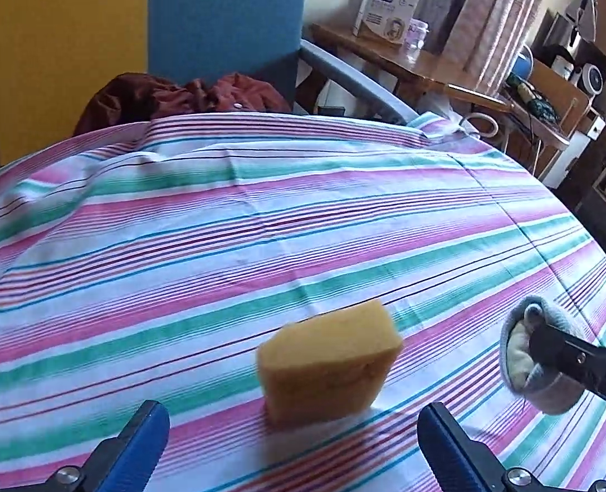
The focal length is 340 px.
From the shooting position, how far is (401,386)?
0.205 metres

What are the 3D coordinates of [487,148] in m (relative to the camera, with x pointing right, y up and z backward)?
(0.351, 0.201, -0.574)

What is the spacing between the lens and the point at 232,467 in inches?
5.82

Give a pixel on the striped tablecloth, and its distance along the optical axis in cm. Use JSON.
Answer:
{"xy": [128, 275], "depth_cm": 21.5}

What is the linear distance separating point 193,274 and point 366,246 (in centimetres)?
14.3

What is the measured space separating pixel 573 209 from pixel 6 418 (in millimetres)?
2612

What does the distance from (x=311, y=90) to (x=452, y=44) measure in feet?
2.189

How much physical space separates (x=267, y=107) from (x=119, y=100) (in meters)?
0.297

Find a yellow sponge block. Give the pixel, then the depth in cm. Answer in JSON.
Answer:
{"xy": [330, 361], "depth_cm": 14.6}

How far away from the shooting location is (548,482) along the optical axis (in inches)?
6.38

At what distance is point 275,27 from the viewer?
0.719 metres

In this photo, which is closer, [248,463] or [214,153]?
[248,463]

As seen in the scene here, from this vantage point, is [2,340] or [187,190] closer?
[2,340]

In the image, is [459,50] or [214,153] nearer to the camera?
[214,153]

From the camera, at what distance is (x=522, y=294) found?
0.302 m

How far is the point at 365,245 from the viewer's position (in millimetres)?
289

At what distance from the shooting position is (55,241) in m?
0.207

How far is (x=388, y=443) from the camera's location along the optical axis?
0.175 meters

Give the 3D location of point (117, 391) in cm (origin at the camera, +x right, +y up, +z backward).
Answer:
(-10.5, -7.8, -16.0)
